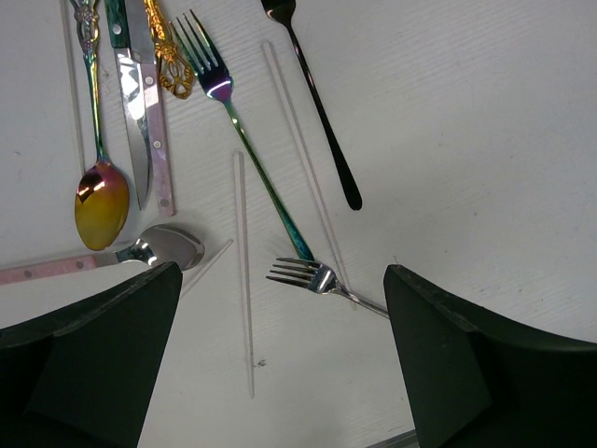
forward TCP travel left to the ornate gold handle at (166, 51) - 0.185 m
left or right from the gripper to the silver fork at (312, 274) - right
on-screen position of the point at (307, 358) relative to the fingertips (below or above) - below
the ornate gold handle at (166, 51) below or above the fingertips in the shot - above
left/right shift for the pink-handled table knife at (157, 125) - 0.102 m to the left
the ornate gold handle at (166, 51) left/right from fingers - 0.089 m to the left
